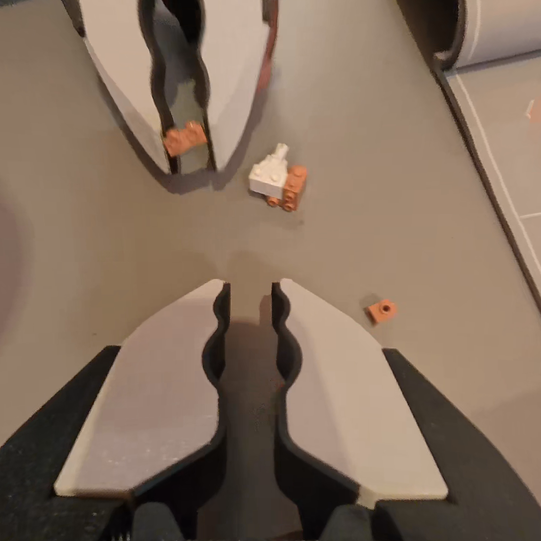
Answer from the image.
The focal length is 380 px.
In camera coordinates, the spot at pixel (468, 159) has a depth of 204 mm.
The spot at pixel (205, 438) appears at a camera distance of 68 mm.
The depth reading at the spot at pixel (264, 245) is 185 mm.
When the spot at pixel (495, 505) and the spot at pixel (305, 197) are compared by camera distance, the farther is the spot at pixel (305, 197).
